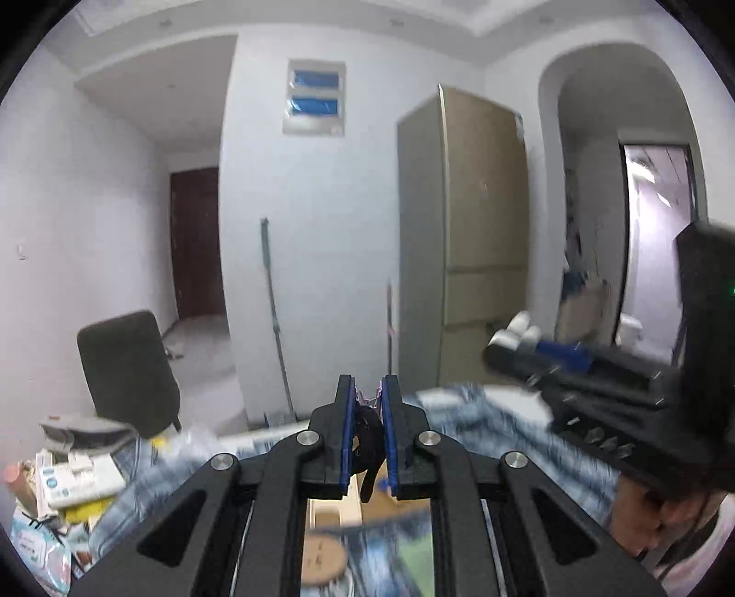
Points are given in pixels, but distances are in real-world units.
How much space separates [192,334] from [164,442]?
3.197 metres

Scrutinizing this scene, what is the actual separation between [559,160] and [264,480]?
6.427ft

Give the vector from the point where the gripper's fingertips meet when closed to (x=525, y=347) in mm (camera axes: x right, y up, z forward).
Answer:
(94, 13, 17)

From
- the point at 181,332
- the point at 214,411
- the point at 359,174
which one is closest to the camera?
the point at 359,174

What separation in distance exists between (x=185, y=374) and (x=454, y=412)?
2459 mm

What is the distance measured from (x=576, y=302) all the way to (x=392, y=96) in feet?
5.909

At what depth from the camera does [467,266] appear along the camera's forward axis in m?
1.124

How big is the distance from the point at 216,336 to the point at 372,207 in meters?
2.559

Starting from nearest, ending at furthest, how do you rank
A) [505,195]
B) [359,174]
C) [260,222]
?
[505,195], [260,222], [359,174]

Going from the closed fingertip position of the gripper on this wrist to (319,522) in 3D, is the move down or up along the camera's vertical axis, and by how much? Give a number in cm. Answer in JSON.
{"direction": "down", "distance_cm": 25.8}

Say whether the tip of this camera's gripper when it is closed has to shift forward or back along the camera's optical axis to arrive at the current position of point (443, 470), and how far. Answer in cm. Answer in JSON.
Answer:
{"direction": "back", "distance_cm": 6.6}

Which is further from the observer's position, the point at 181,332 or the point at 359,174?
the point at 181,332

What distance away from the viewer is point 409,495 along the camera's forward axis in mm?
66

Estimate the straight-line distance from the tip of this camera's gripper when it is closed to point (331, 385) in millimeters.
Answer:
1522

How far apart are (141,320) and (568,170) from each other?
316.4 cm

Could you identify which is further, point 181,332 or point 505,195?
point 181,332

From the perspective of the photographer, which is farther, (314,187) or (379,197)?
(379,197)

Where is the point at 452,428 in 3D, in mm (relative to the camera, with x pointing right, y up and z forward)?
(165, -230, 498)

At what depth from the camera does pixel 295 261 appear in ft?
4.478

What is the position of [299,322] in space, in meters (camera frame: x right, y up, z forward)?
(-0.354, -0.062, 1.441)

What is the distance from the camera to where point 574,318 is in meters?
1.622

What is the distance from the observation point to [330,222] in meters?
1.376

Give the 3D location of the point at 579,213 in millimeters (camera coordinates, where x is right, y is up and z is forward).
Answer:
(1998, 906, 1980)

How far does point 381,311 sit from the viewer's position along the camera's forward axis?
1580 millimetres

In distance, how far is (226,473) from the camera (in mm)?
60

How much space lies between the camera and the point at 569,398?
82mm

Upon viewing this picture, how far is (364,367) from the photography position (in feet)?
5.344
